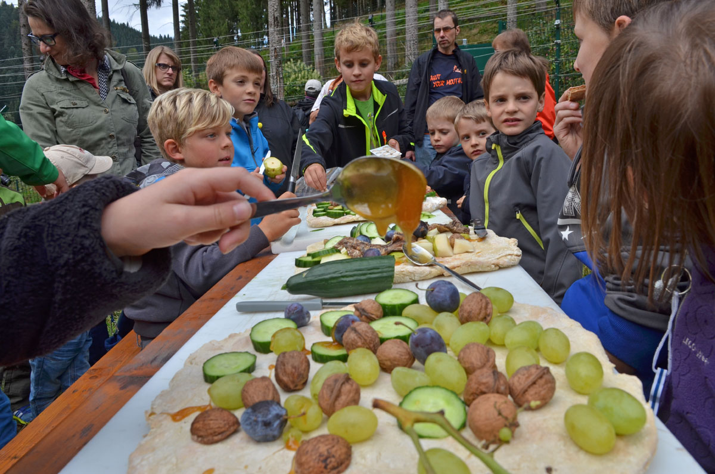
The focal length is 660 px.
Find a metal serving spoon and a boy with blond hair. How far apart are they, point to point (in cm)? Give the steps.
Metal serving spoon: at (430, 260), depth ≈ 106.3 cm
Boy with blond hair: at (193, 147), depth ≈ 136.0 cm
Gap across the image ≈ 51.0 cm
Depth gap = 136.0 - 106.3 = 29.7 cm
Distance = √(gap across the image² + depth gap²) = √(51.0² + 29.7²) = 59.0 cm
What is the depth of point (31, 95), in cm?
181.5
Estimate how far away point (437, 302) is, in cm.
86.1
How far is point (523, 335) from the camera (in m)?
0.74
